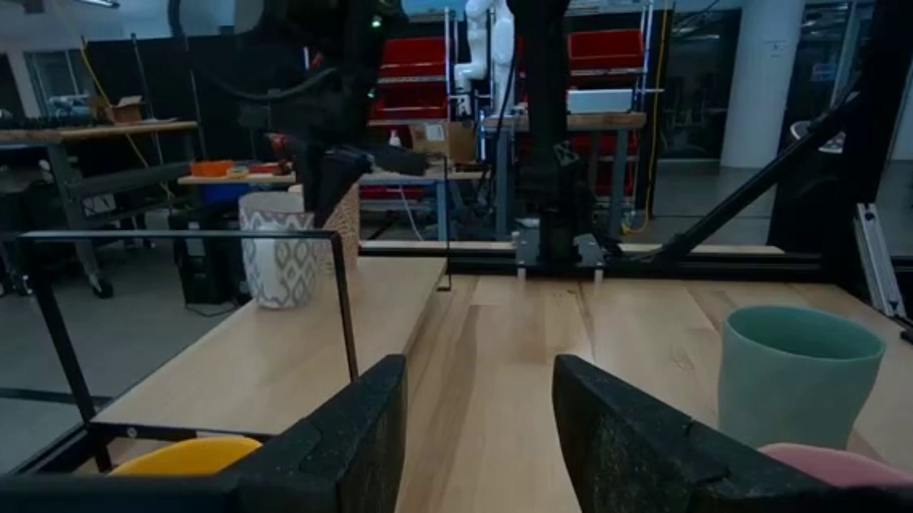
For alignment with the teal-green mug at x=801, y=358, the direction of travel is right.
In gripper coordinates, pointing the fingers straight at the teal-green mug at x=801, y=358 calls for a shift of 200 millimeters to the right and 83 millimeters down.
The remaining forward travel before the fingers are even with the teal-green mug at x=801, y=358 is 174 millimeters.
